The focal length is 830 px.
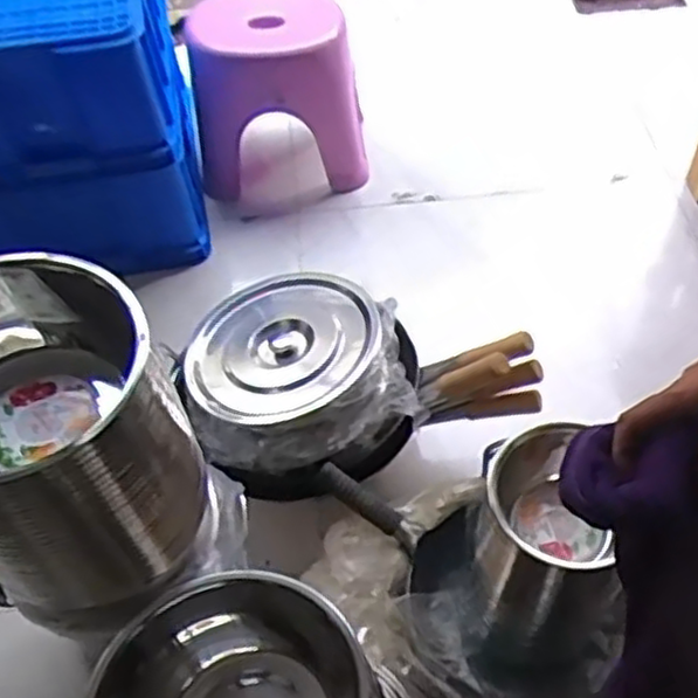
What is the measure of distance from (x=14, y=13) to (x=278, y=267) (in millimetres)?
637

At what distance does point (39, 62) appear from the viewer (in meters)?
1.357

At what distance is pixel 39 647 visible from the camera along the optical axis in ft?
4.162

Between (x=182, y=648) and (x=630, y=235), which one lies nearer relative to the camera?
(x=182, y=648)

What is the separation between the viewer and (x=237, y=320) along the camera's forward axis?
4.263ft

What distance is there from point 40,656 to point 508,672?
70.7cm

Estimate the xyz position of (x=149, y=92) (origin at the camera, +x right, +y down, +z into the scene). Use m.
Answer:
(-0.331, -0.425, 1.463)

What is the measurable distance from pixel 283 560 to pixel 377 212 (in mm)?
823

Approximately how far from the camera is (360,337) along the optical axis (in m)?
1.226

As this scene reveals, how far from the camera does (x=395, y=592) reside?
42.94 inches

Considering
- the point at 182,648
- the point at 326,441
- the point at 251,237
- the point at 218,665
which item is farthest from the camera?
the point at 251,237

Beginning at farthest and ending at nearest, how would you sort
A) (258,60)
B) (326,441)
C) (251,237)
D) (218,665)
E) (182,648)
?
(251,237), (258,60), (326,441), (218,665), (182,648)

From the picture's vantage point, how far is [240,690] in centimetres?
80.6

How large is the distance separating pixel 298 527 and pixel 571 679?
1.519 ft

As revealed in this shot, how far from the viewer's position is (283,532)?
1.263 m

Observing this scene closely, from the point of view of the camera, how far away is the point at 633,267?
225.9 centimetres

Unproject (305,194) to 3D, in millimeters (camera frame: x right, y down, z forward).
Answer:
(-87, -320, 1783)

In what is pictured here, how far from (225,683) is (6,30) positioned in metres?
1.060

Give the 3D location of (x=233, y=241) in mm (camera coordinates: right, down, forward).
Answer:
(-232, -216, 1742)

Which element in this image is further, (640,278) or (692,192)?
(640,278)

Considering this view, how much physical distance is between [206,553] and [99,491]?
0.259 m

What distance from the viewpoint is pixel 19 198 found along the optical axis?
4.845ft

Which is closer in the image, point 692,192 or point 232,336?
point 232,336
